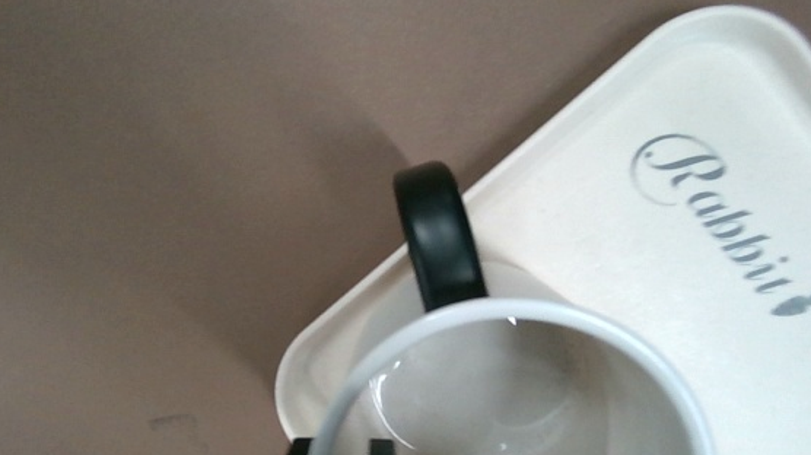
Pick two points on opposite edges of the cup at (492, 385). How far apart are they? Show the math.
Actual span ≈ 7.0 cm
Edge pixels: (344, 387), (685, 384)
Span in the image = √((685 - 344)² + (387 - 384)²) = 341 px
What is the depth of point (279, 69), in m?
0.199
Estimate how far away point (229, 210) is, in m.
0.210
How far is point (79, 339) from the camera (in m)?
0.223
